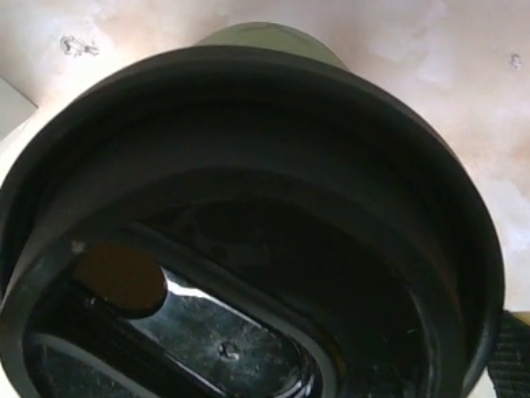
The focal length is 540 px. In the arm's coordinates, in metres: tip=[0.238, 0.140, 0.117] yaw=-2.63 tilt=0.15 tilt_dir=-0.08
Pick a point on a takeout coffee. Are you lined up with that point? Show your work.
Takeout coffee: pixel (244, 255)
Where the gripper would land: (235, 329)
Error right in the image ≈ 0.002 m
Error up in the image ≈ 0.020 m
Image right, in the arm's axes = (cos(yaw), sin(yaw)) = (cos(-2.63), sin(-2.63)) = (-0.872, -0.490)
Image up, in the arm's axes = (-sin(yaw), cos(yaw)) = (0.490, -0.872)
Move = error right · image right + error up · image up = 0.002 · (-0.872, -0.490) + 0.020 · (0.490, -0.872) = (0.008, -0.018) m
Goal = tip + move = (0.238, 0.140) + (0.008, -0.018) = (0.246, 0.122) m
Distance to move = √(0.008² + (-0.018)²) = 0.01970 m
Lined up (within 0.02 m)? 0.01970 < 0.02, so yes
